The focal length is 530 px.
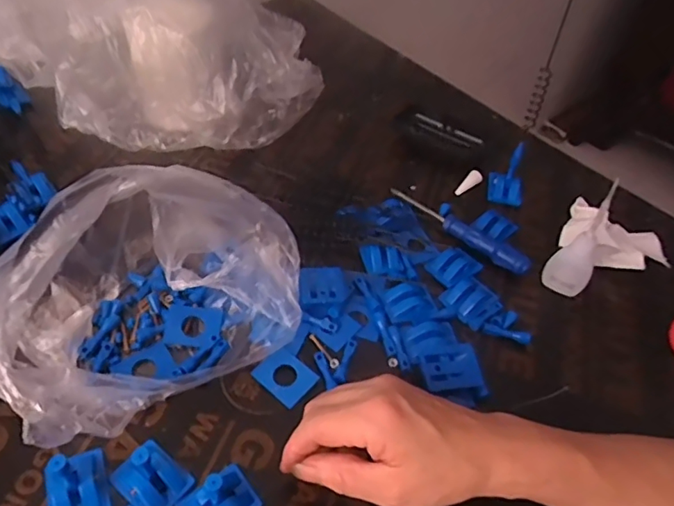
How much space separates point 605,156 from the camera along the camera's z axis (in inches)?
70.99

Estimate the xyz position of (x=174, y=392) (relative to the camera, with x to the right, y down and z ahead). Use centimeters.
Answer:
(-11.4, 9.8, 37.1)

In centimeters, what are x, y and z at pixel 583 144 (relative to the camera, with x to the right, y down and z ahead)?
(86.9, -38.1, 186.4)

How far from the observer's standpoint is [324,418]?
305mm

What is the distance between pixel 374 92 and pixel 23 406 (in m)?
0.56

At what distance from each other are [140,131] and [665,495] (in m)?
0.54

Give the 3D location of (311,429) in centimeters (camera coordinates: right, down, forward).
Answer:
(-1.5, 10.3, 30.8)

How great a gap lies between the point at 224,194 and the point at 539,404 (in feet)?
0.91

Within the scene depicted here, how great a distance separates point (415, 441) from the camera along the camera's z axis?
0.941 feet

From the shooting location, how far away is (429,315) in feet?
1.42

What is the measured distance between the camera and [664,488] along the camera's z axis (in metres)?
0.30

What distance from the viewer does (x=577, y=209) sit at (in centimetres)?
51.9

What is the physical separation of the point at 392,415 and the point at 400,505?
0.164 feet

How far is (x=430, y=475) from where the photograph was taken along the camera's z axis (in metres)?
0.28

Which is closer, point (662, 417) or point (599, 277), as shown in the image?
point (662, 417)

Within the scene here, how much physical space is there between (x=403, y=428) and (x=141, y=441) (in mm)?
182

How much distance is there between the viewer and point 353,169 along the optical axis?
1.847 feet

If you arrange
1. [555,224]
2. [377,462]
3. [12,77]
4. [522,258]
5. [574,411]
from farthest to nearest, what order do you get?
1. [12,77]
2. [555,224]
3. [522,258]
4. [574,411]
5. [377,462]

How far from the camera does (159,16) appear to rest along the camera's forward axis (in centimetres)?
49.3

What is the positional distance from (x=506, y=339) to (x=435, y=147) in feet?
0.80

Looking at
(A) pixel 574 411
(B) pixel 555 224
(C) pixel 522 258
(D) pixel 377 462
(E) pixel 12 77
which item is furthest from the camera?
(E) pixel 12 77

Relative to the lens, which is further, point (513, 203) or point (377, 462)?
point (513, 203)

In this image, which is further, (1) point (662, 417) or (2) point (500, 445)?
(1) point (662, 417)
